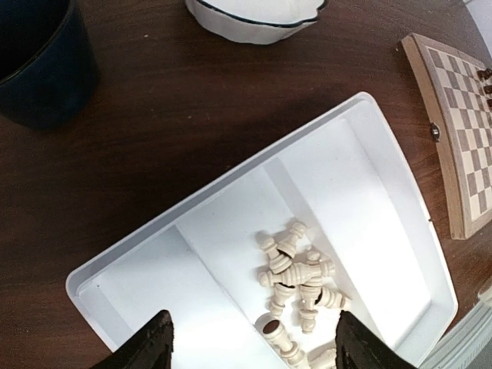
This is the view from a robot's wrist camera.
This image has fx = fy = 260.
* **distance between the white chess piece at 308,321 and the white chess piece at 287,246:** 67mm
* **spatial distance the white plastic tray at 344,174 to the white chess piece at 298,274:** 100mm
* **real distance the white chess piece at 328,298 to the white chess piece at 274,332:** 52mm
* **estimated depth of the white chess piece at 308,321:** 189mm
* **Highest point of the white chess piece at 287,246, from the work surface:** 16mm
